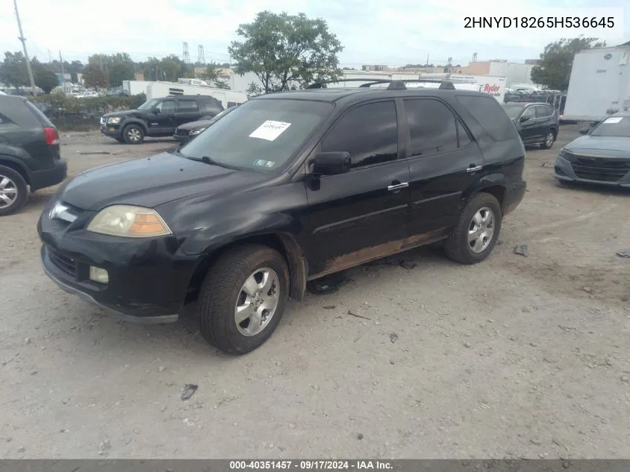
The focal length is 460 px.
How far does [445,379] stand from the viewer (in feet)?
10.1

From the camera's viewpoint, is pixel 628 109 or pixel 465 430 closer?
pixel 465 430

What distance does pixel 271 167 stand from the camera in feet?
11.2

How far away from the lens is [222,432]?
258cm

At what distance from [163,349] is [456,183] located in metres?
3.05

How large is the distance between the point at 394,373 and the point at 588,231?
4.67 m

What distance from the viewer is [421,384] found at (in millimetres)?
3020

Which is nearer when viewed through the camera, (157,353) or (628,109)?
(157,353)

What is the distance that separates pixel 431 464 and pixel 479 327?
1585 mm

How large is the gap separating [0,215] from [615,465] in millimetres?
7341

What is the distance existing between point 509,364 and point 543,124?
45.4 feet

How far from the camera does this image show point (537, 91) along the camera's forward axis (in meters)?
36.9

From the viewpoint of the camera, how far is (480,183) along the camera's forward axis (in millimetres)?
4740

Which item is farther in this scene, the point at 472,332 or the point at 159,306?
the point at 472,332

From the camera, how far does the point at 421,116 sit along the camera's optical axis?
14.1ft

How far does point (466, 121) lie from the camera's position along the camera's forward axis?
4.70m

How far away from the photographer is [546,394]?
2.94 meters

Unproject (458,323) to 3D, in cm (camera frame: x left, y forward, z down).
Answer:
(-119, 379, 73)

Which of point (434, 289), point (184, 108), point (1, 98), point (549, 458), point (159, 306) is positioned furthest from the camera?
point (184, 108)

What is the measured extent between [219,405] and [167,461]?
0.47 meters

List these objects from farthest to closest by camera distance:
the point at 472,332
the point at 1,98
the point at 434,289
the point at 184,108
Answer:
the point at 184,108 > the point at 1,98 > the point at 434,289 > the point at 472,332

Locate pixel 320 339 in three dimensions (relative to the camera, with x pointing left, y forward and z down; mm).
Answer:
(-43, 3527, 798)

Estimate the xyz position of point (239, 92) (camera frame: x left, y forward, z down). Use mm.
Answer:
(4031, 24387, -7626)
